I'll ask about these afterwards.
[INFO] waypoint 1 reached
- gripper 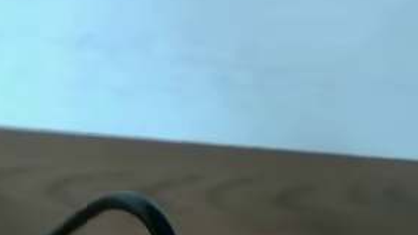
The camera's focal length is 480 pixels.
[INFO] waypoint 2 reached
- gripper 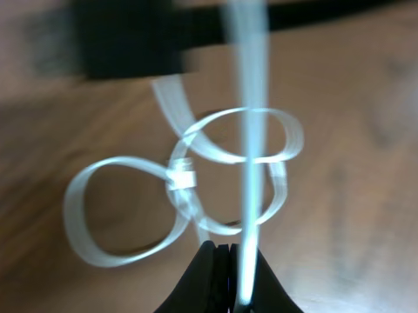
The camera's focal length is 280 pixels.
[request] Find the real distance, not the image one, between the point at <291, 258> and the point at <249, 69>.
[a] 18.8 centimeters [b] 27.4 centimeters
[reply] a
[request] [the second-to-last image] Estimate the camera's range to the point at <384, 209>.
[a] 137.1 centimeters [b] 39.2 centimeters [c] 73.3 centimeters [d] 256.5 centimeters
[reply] c
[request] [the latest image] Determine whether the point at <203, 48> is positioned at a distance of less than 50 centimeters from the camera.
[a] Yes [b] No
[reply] a
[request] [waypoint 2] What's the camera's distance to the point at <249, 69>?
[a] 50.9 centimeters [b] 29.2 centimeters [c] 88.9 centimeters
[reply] b
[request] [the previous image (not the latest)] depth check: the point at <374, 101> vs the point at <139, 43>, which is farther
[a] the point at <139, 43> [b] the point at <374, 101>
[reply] b
